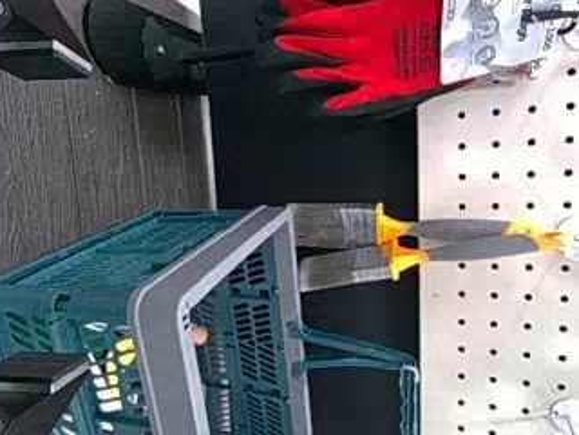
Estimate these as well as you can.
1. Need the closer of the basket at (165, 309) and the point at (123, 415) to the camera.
The basket at (165, 309).
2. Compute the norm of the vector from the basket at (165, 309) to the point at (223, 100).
37.1 centimetres.
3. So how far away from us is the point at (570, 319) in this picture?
37.2 centimetres.
